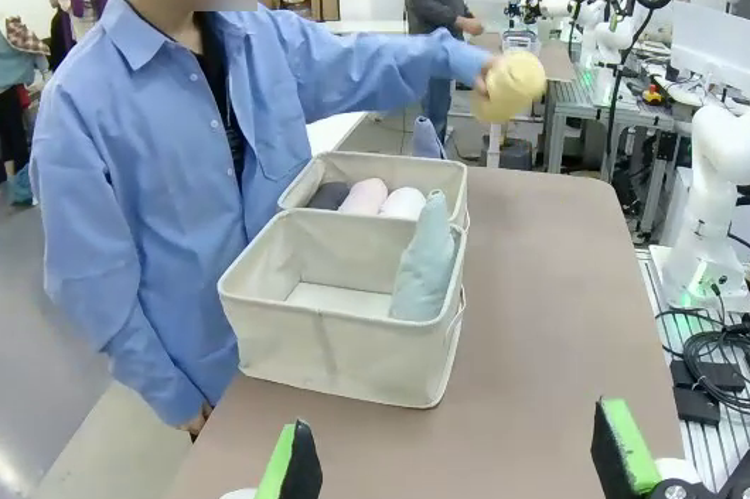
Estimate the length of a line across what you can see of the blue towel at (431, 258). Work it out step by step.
Physical size ≈ 6.3 cm
Opposite edges: (405, 252), (453, 264)
Size in pixels = sqrt((453 - 405)^2 + (264 - 252)^2) = 49 px
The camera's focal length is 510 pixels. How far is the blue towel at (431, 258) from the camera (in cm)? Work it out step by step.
Depth = focal length * physical size / size in pixels = 510 * 6.3 / 49 = 65.6 cm
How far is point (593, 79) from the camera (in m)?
2.522
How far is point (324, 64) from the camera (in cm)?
81.3
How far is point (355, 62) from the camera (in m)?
0.836
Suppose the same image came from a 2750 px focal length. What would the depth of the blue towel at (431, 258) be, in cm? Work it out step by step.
Depth = focal length * physical size / size in pixels = 2750 * 6.3 / 49 = 353.6 cm
